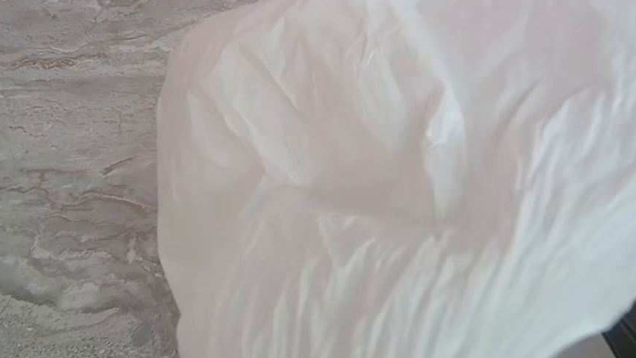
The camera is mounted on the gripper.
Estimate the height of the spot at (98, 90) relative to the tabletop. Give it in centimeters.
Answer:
0.0
